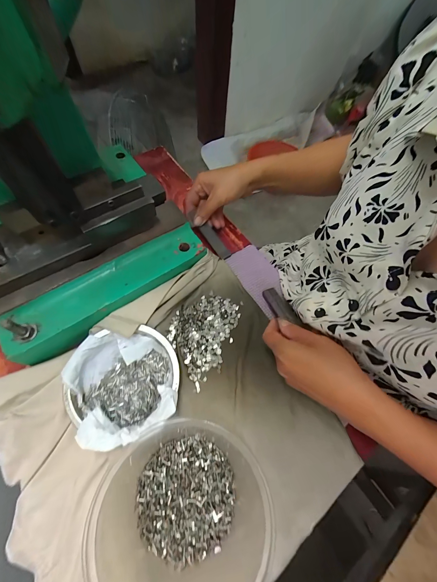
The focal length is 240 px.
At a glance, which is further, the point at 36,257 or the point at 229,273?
the point at 229,273

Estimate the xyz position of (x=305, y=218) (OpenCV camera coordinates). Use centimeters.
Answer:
(47.0, -39.3, 128.2)

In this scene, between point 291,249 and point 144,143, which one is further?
point 144,143

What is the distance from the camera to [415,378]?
19.0cm

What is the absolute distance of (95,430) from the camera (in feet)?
0.801

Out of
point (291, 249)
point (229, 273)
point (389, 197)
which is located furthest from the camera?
point (291, 249)

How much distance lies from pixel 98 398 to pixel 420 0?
270.2 cm

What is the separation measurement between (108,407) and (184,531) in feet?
0.464

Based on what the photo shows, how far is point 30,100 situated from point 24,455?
1.066 feet

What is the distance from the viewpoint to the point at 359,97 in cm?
176.8

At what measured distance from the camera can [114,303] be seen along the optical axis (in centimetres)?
29.0

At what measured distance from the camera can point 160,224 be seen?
317mm

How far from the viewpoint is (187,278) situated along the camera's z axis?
1.067 ft

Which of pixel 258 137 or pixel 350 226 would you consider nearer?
pixel 350 226

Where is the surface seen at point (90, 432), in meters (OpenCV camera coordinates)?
(-0.131, 0.144, 0.242)

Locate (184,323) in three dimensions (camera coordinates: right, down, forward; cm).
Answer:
(-4.6, 4.4, 31.8)

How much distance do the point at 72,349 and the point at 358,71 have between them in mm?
2468

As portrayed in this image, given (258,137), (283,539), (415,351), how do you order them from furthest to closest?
(258,137) > (283,539) > (415,351)

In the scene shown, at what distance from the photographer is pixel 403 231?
0.206 m

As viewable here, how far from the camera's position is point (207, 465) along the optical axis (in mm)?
256

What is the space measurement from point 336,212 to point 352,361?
0.159m

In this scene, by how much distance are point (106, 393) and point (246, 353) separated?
177mm

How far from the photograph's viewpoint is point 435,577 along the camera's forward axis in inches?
8.40
